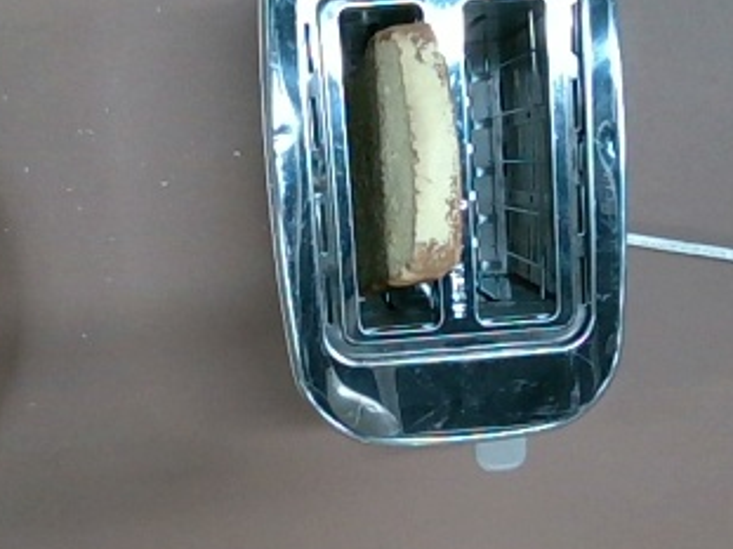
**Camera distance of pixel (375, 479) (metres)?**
In this image, the depth of pixel (375, 479) is roughly 0.599 metres.

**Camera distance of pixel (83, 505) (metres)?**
In this image, the depth of pixel (83, 505) is roughly 0.591 metres.

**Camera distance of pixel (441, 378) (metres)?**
In this image, the depth of pixel (441, 378) is roughly 0.406 metres.

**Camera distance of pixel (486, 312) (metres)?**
In this image, the depth of pixel (486, 312) is roughly 0.417 metres.

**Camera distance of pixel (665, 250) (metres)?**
In this image, the depth of pixel (665, 250) is roughly 0.588 metres.

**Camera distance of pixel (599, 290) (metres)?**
In this image, the depth of pixel (599, 290) is roughly 0.405 metres.

